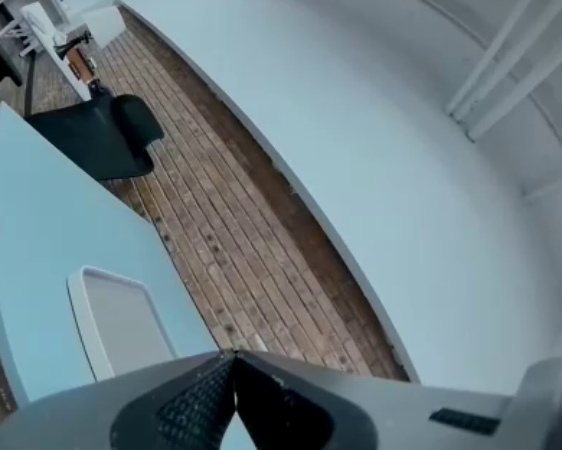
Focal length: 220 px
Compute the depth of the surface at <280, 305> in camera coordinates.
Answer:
Estimated at 94.5 cm.
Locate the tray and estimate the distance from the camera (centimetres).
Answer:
<120, 320>, 27.8 cm
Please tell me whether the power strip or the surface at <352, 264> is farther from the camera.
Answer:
No power strip in view, so I can't say.
